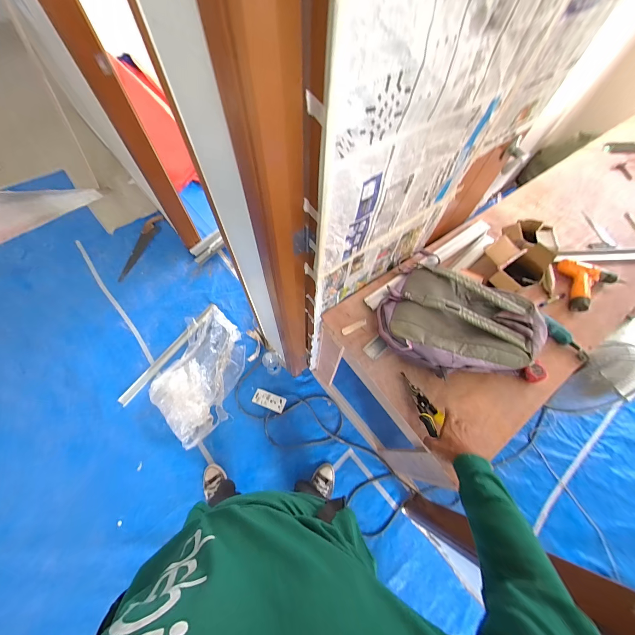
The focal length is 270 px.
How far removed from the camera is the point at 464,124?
21.58 inches

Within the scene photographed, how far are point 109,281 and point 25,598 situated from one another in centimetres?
146.9

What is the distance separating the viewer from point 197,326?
5.133 ft

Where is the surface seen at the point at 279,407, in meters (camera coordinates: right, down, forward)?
(-0.194, 0.452, 1.381)

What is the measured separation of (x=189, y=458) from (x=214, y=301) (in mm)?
842

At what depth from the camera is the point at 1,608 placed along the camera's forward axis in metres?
1.049

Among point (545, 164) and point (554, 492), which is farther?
point (545, 164)

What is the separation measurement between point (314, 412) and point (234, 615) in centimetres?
120.4

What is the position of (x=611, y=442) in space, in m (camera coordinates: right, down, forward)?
(1.352, 0.574, 1.261)

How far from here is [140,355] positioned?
4.938 ft

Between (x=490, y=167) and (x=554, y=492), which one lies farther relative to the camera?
(x=554, y=492)

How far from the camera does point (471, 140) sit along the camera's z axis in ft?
2.058

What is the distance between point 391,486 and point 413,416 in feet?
2.400

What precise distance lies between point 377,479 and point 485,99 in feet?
4.547

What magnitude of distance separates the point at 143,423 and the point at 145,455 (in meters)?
0.149

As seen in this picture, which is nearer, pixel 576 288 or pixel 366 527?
pixel 576 288

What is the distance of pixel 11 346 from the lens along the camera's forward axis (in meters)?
1.484

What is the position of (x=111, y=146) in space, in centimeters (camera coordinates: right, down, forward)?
(-137.9, -114.7, 183.3)

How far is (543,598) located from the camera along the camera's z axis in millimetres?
329

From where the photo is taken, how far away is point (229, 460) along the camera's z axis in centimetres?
130.5

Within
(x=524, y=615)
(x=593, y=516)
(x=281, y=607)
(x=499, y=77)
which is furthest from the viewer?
(x=593, y=516)

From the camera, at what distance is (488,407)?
737mm

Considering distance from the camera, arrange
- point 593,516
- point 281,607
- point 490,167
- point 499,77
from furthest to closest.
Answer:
point 593,516, point 490,167, point 499,77, point 281,607
